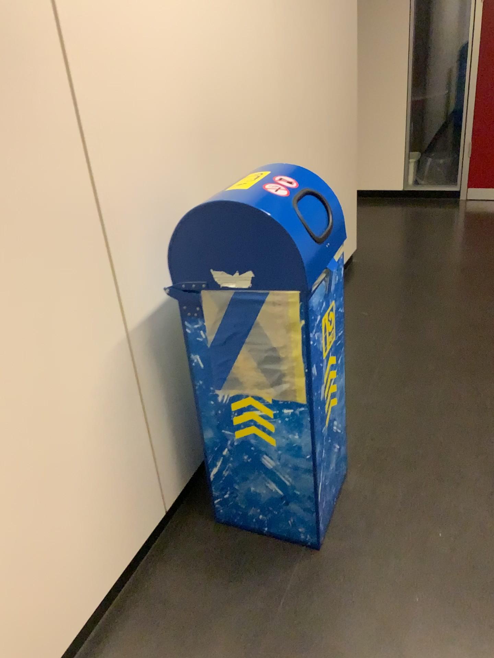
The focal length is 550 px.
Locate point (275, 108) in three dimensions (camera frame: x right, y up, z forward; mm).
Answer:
(121, 878, 2256)

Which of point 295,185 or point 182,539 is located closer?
point 295,185

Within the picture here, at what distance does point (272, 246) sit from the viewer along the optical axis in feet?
4.19

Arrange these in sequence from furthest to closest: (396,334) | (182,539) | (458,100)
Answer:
(458,100) > (396,334) > (182,539)

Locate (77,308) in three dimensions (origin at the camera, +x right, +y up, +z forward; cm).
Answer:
(-40, 3, 131)

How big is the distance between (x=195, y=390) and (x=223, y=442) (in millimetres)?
180

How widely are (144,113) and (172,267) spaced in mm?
421

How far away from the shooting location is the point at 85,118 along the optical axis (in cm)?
125

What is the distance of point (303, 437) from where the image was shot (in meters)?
1.58

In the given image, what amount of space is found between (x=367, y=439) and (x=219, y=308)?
101 cm

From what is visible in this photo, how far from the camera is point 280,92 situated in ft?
7.50

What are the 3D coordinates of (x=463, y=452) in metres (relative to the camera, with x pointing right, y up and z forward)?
(0.79, -0.48, 2.00)

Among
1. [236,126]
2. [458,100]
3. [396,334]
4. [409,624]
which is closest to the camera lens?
[409,624]

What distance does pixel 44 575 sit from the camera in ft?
4.29

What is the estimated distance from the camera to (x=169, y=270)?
4.66ft

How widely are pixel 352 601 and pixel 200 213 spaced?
114cm

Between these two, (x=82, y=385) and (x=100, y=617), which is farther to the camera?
(x=100, y=617)

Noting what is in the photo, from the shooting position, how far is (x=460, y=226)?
4.23 meters

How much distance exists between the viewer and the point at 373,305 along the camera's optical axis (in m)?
3.12

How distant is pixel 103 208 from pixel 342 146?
225 cm

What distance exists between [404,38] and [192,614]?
4.42 meters

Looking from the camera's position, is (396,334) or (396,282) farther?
(396,282)

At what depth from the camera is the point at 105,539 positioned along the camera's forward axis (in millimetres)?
1515
